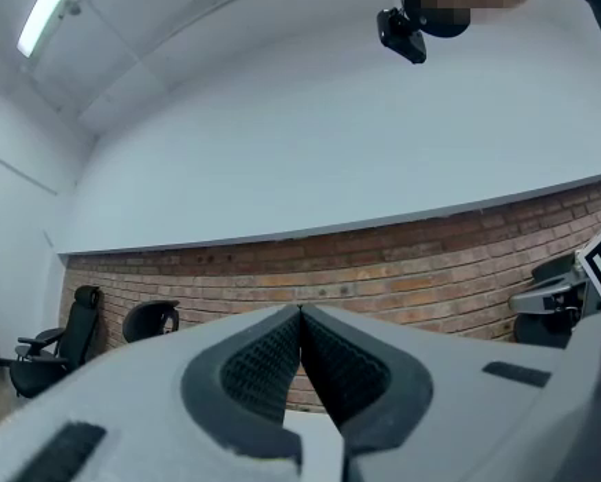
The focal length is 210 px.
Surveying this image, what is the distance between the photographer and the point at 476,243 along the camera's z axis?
68.3cm

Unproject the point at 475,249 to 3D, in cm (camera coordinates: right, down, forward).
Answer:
(67.8, 6.0, 68.0)

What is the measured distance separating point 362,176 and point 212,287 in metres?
0.869

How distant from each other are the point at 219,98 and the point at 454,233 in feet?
5.425

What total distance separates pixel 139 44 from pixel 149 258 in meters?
1.976

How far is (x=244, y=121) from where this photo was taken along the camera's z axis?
3.436 feet

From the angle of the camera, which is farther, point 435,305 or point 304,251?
point 304,251

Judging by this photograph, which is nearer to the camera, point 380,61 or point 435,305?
point 435,305

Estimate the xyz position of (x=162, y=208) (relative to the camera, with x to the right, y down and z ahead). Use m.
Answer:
(-0.808, -0.166, 1.069)

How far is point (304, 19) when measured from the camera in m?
1.121

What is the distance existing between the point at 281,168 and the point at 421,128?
0.642 meters

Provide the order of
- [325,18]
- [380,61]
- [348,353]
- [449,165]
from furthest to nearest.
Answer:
[325,18]
[380,61]
[449,165]
[348,353]

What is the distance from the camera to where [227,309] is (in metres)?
0.946

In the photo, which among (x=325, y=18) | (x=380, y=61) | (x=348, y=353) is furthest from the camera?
(x=325, y=18)

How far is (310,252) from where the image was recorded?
0.893 metres

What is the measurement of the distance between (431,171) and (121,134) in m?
2.914

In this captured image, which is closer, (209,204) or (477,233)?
(477,233)

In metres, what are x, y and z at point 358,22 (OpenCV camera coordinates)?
(0.474, -1.670, 1.039)

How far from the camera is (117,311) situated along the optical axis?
119.8cm

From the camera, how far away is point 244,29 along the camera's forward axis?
3.818ft

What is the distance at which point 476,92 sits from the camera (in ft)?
2.175

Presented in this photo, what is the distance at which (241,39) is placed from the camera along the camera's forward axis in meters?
1.243

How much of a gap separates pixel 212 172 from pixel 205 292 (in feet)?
2.058
